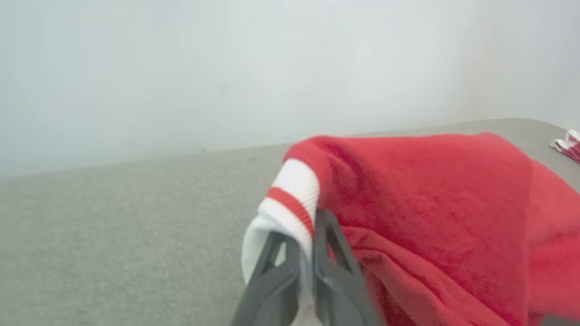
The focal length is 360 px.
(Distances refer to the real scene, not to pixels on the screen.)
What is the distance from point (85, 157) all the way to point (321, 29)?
0.345 metres

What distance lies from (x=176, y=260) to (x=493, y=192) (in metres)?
0.158

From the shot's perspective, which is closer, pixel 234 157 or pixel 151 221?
pixel 151 221

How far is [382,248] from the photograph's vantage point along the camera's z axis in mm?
116

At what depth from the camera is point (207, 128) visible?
0.482 meters

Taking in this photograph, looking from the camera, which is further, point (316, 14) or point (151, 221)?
point (316, 14)

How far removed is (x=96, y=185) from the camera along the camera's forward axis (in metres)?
0.249

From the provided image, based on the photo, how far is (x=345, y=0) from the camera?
48.7 cm

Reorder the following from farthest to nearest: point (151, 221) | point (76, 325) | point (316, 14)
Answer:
point (316, 14)
point (151, 221)
point (76, 325)

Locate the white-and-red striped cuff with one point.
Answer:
(292, 205)

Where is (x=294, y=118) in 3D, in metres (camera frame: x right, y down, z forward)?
(0.006, -0.065, 0.535)

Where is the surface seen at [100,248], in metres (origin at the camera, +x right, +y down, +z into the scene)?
(-0.107, 0.048, 0.190)

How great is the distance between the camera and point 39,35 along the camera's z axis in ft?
1.181

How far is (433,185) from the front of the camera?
0.127 meters

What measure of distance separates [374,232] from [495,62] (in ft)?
2.217

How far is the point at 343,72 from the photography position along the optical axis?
0.535 metres

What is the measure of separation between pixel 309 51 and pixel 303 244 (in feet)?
1.449

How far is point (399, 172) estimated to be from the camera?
127mm
